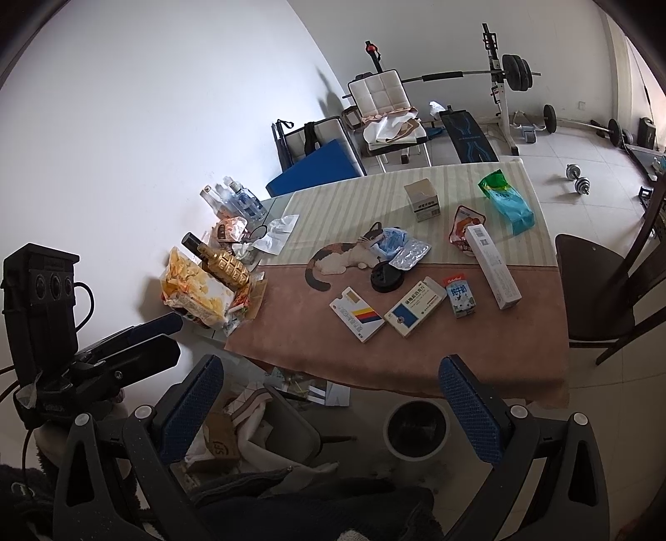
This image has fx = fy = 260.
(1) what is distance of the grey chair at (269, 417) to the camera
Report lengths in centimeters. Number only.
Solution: 89.5
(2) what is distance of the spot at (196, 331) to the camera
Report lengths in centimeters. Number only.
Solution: 85.9
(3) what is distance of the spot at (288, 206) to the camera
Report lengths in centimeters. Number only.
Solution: 102.0
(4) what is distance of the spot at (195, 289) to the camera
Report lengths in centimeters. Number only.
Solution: 71.9
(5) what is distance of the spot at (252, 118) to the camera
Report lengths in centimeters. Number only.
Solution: 114.5
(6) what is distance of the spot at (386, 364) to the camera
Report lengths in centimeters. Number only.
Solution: 52.9
